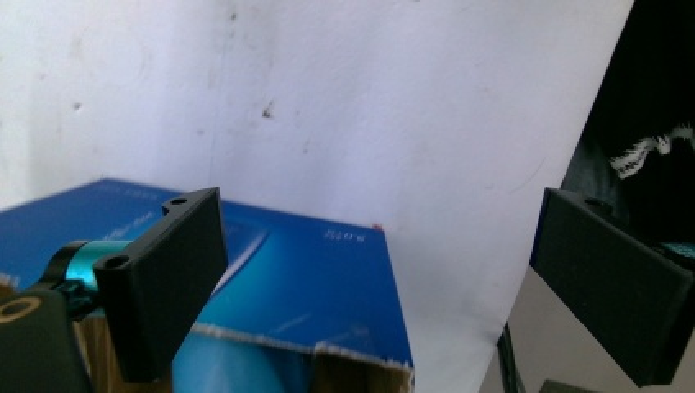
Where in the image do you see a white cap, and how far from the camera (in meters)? no white cap in view
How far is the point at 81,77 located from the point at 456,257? 0.355 metres
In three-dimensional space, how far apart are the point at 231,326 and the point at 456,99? 0.235 metres
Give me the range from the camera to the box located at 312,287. 0.213 metres
